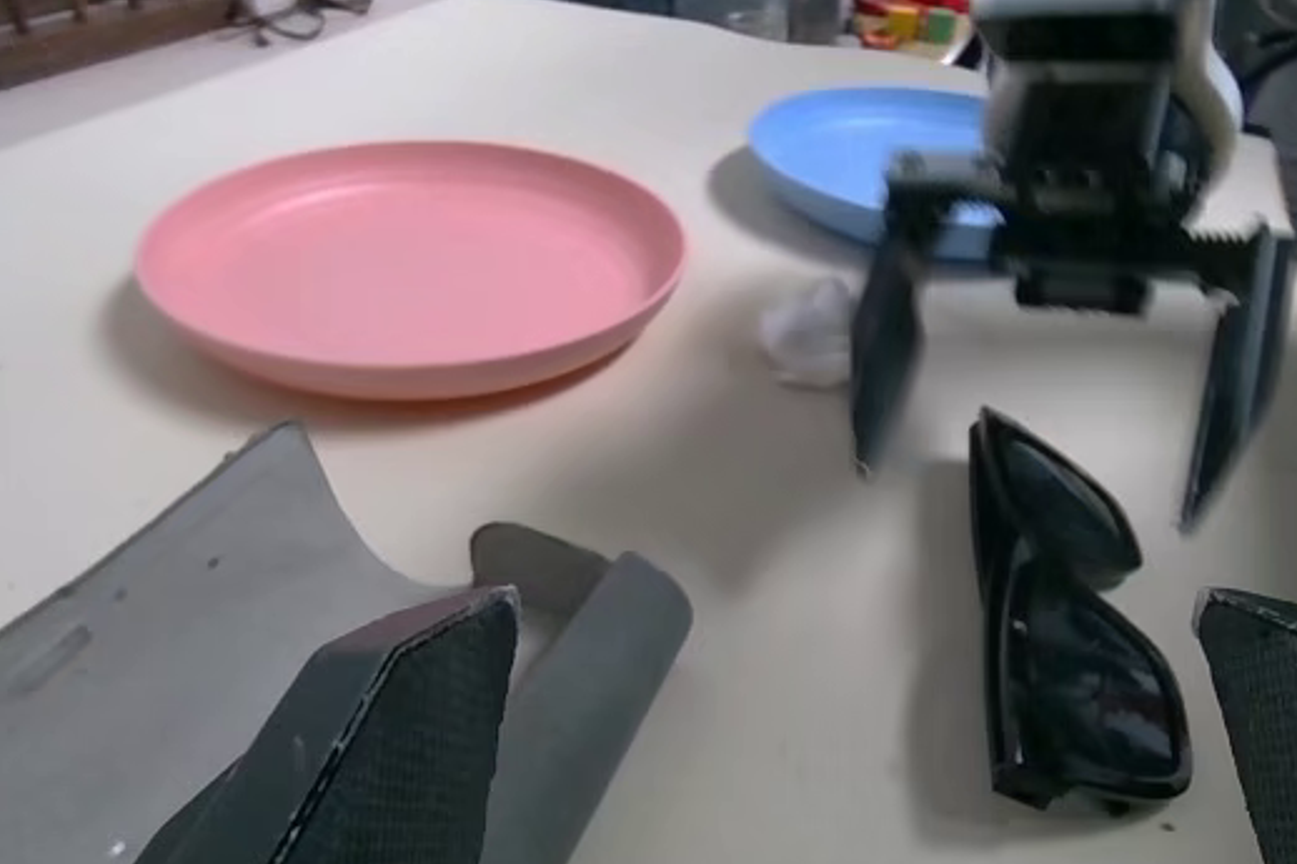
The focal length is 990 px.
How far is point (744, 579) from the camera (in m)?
0.259
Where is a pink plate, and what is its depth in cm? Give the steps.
Pixel: (376, 269)
Edges: (138, 271), (679, 271)
Apparent span = 679 - 138 = 541 px
True span ≈ 18.1 cm
Depth = focal length × true span / apparent span = 990 × 18.1 / 541 = 33.1 cm
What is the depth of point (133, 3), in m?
0.575
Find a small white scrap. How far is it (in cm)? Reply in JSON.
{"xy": [804, 331], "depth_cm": 33.7}
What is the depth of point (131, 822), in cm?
18.6
